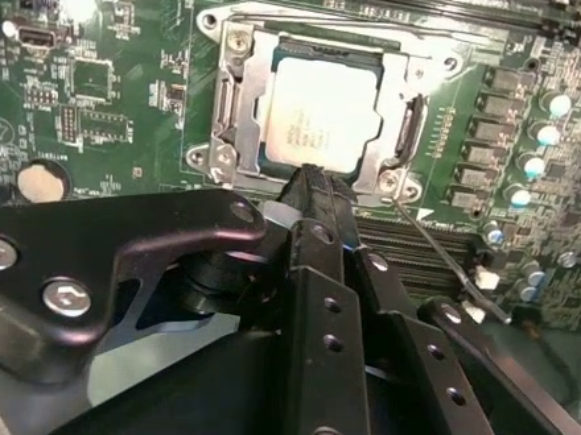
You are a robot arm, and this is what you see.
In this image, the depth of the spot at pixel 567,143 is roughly 220 millimeters.
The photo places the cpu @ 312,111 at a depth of 206 millimeters.
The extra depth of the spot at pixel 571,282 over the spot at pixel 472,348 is 145 millimeters.
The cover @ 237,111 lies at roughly 209 millimeters from the camera.
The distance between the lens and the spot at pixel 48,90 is 212 millimeters.
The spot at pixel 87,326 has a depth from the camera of 67 millimeters.
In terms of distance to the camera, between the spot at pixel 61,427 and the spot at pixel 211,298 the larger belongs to the spot at pixel 211,298.
